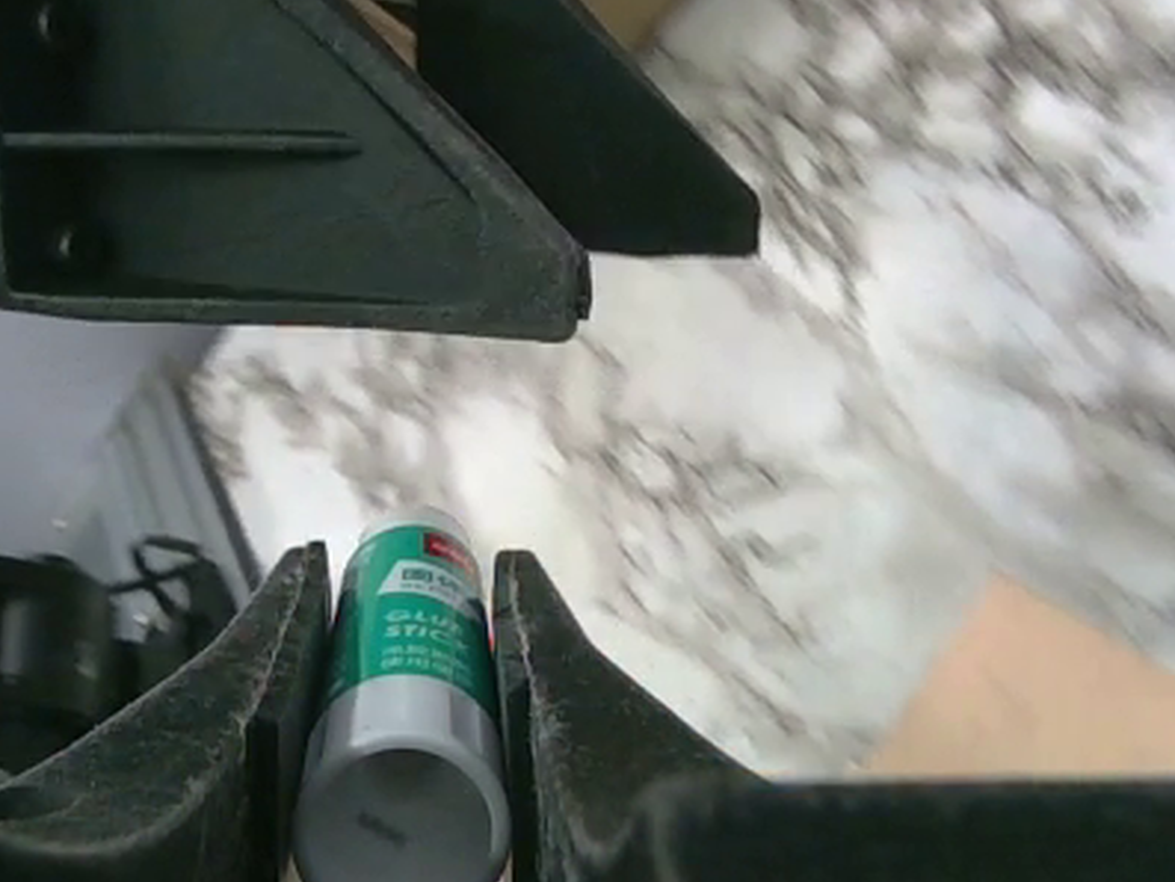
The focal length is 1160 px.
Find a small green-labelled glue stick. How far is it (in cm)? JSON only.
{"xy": [401, 815], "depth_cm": 10.3}
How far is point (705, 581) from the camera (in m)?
0.41
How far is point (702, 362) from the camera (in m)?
0.44
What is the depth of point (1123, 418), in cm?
32.3
